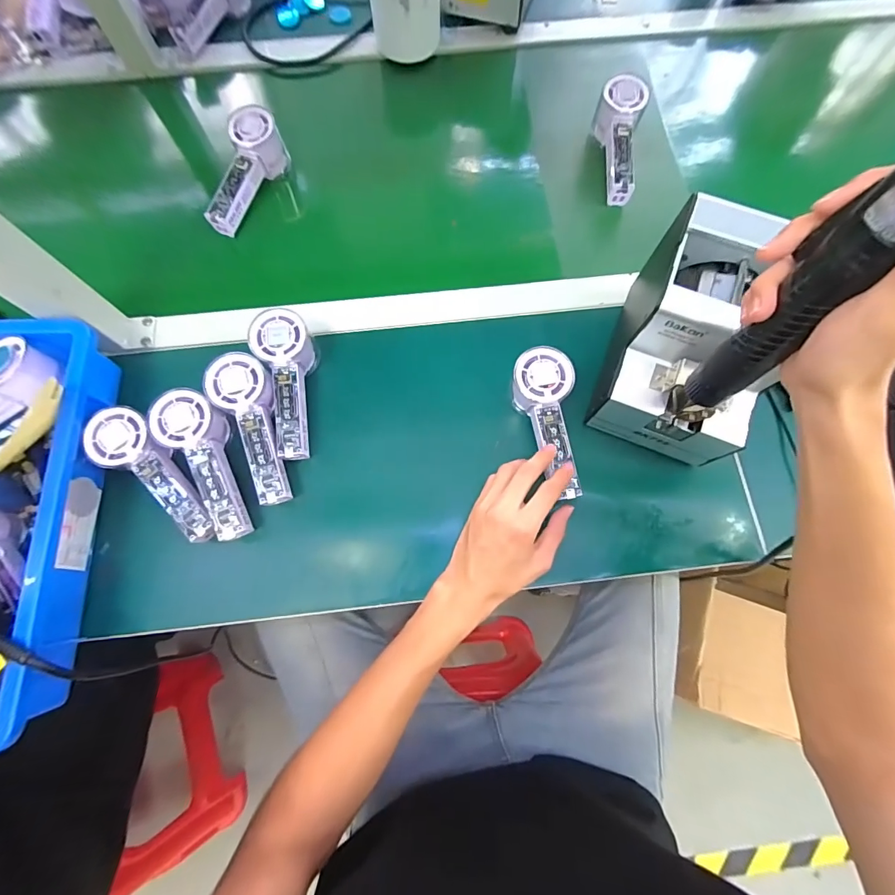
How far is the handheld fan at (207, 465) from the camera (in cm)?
41.4
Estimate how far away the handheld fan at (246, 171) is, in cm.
53.4
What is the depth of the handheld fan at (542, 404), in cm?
42.9
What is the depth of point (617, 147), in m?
0.529
